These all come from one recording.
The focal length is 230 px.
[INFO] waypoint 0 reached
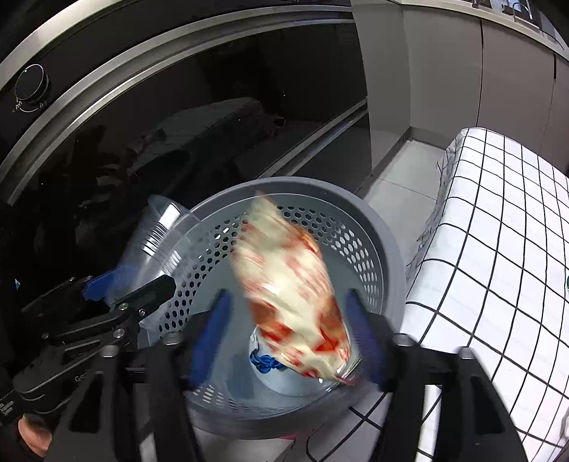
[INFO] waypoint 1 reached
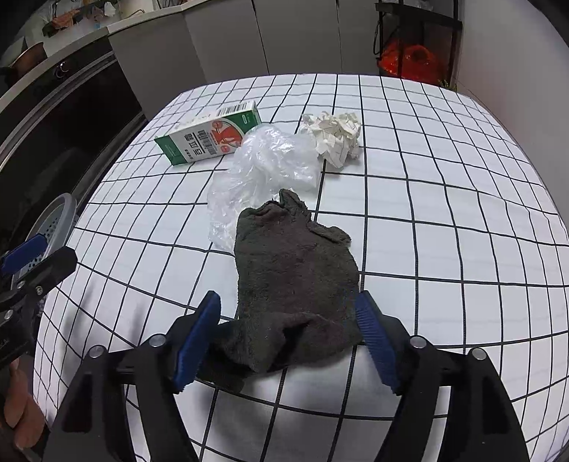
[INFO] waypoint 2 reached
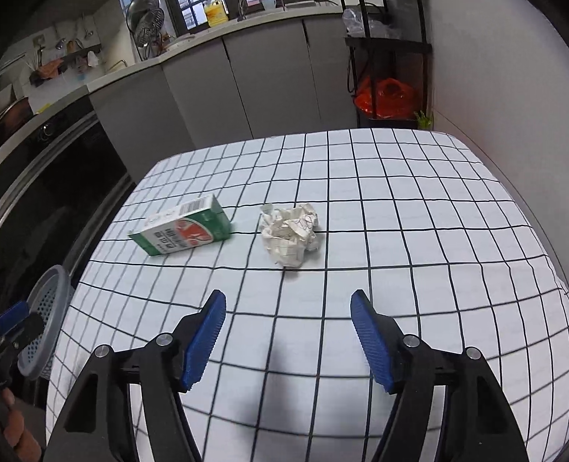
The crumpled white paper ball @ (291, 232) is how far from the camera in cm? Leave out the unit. 19.3
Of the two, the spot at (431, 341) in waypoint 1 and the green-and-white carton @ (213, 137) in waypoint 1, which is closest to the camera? spot at (431, 341) in waypoint 1
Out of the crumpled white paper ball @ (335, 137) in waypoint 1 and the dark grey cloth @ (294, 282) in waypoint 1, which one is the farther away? crumpled white paper ball
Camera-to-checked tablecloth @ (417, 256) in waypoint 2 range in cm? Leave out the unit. 18.9
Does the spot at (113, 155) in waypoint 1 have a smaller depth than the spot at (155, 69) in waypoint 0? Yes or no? No.
